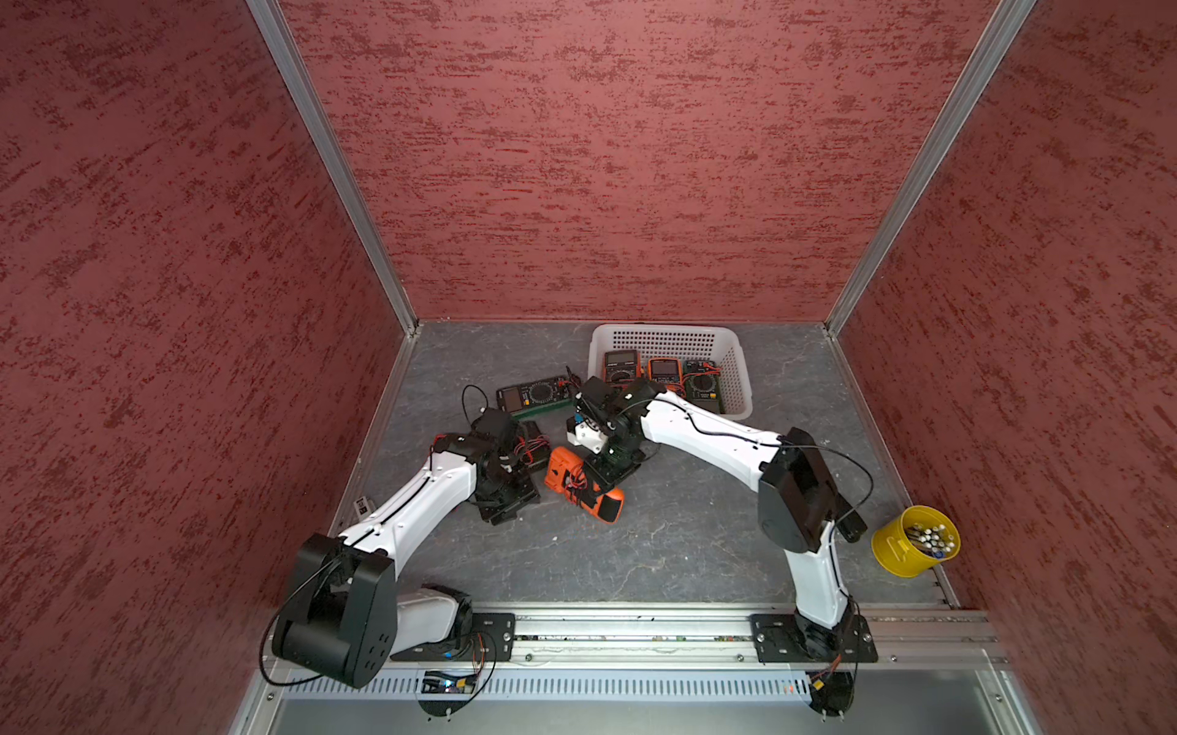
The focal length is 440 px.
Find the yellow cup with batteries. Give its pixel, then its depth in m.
(912, 544), 0.749 m
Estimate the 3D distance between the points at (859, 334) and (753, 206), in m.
0.468
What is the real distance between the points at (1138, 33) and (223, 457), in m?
1.365
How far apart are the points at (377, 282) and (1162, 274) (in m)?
1.375
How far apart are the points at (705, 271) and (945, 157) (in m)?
0.518
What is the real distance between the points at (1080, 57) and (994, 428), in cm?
56.3
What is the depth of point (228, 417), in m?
0.664
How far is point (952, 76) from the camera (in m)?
0.802
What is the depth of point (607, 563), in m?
0.838
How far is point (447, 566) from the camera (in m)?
0.830
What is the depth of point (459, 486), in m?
0.574
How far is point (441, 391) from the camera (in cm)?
108.4
